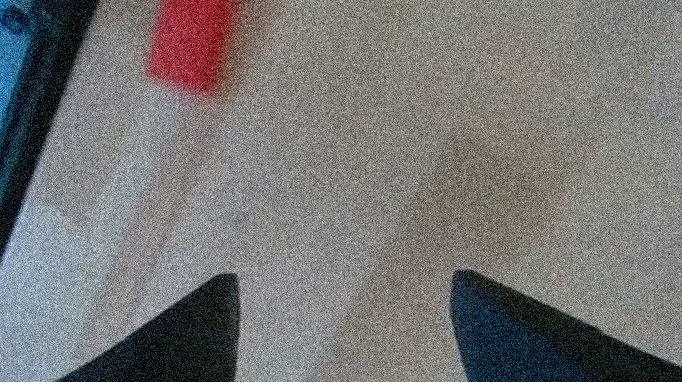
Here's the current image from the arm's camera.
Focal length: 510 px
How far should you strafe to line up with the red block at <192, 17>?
Left by 2.5 inches.
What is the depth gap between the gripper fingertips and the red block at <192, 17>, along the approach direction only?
6.3 inches.
